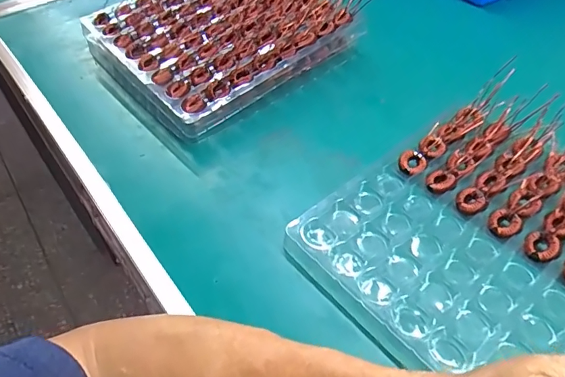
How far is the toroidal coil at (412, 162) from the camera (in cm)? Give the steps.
Edges: (397, 162), (427, 162)
Actual size ~ 3.1 cm
Apparent size = 427 - 397 = 30 px
Focal length ~ 440 px
Distance = focal length * actual size / apparent size = 440 * 3.1 / 30 = 45.5 cm
